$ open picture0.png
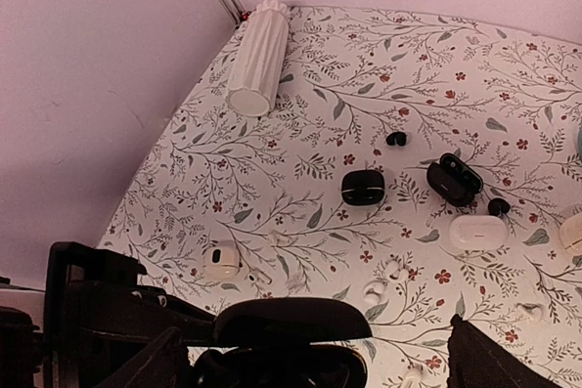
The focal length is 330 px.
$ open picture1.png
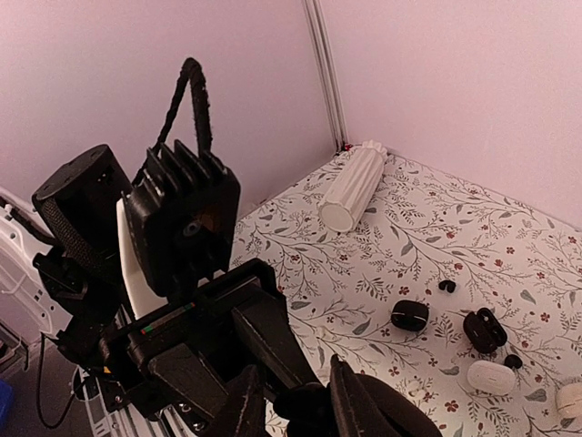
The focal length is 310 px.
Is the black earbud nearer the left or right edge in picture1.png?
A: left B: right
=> B
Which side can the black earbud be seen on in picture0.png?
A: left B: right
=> B
